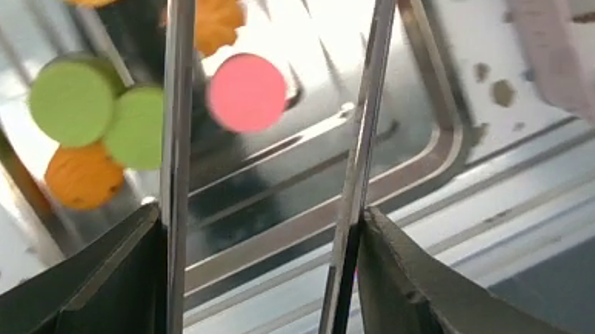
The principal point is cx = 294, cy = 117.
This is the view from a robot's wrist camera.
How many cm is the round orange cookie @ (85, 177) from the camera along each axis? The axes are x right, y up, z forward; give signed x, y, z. [-11.3, -3.3, 32.4]
